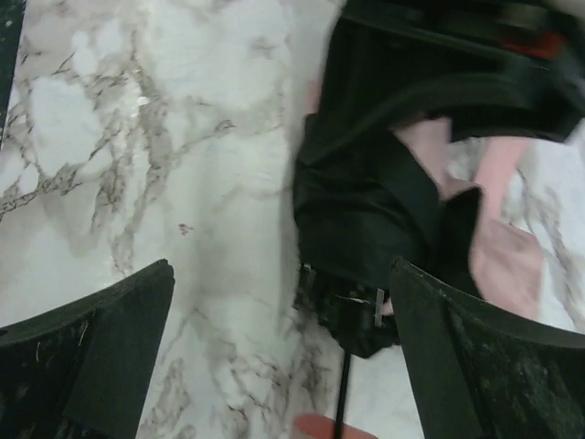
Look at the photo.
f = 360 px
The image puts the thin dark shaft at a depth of 237 millimetres.
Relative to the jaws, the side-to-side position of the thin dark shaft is 39 millimetres to the right.
